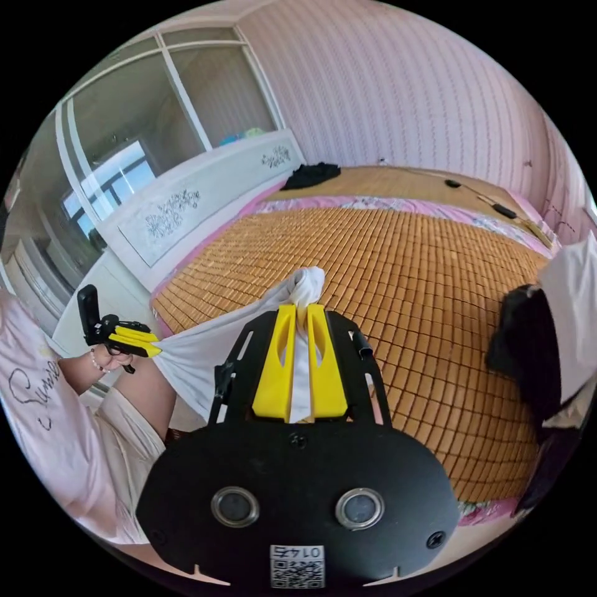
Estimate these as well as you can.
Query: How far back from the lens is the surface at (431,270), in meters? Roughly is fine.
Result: ~0.38 meters
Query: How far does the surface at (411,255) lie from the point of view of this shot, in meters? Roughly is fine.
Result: ~0.43 meters
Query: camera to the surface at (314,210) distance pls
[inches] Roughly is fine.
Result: ~31 inches
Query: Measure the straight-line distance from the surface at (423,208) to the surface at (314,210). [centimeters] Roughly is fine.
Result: ~51 centimeters
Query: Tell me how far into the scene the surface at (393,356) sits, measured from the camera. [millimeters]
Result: ~291 millimeters
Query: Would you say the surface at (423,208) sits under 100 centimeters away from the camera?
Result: yes
